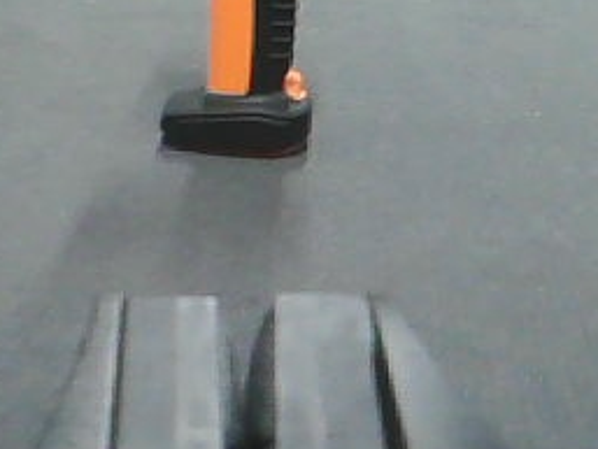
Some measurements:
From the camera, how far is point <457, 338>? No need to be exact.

Around 45 cm

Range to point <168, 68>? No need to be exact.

Around 70 cm

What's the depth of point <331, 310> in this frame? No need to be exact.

Around 11 cm

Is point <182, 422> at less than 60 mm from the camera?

Nope

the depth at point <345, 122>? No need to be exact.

Around 64 cm

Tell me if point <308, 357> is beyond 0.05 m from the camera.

Yep

